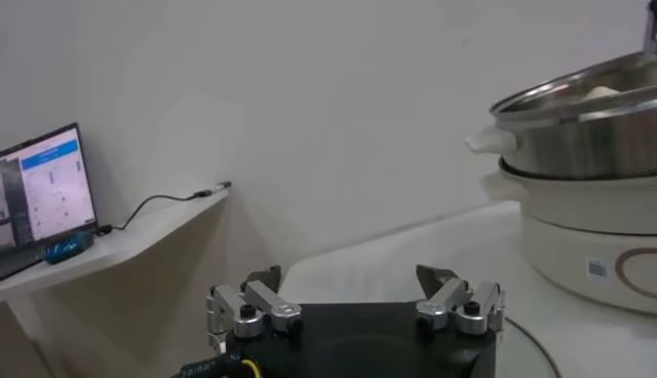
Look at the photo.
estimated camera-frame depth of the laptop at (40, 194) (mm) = 776
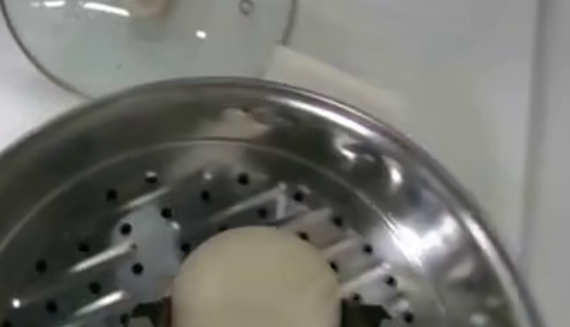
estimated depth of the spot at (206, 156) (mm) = 280
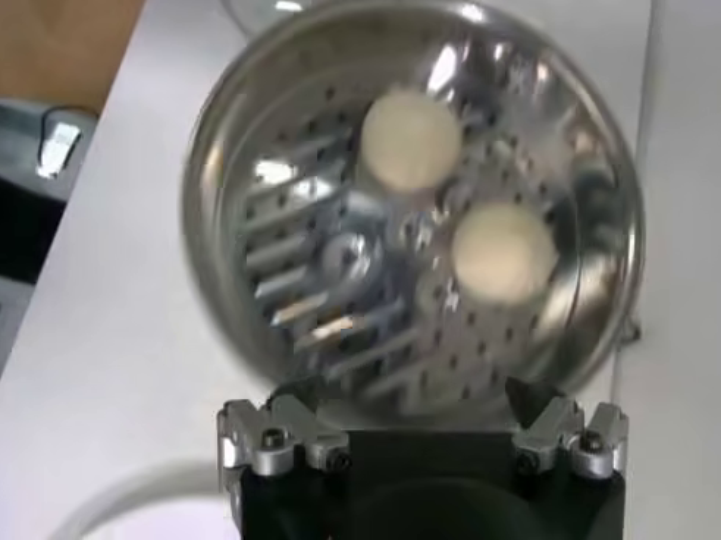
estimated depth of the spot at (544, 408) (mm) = 181
